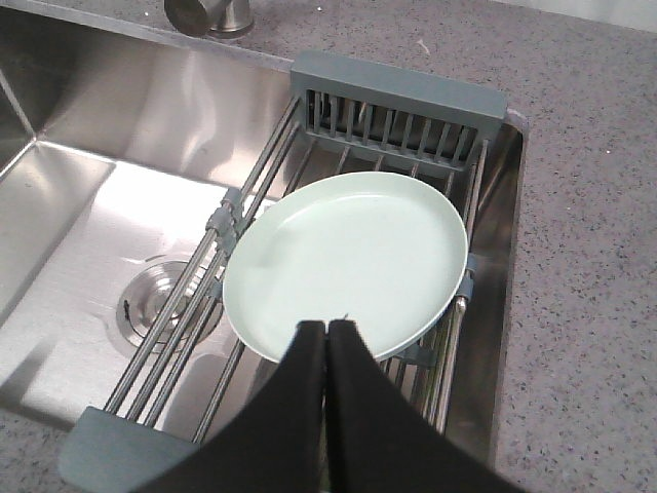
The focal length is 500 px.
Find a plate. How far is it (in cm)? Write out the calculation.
Position in the image: (365, 247)
Opposite edges: (227, 268), (464, 263)
Apparent size = sqrt((464 - 227)**2 + (268 - 263)**2) = 237 px
Actual size ~ 17.4 cm
Distance = focal length * actual size / apparent size = 500 * 17.4 / 237 = 36.7 cm
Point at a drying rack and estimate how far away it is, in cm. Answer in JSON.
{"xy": [380, 117], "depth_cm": 47.1}
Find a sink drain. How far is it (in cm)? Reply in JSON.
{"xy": [142, 300], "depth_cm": 54.3}
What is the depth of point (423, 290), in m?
0.351
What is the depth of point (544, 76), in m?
0.475
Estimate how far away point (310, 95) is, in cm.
47.6
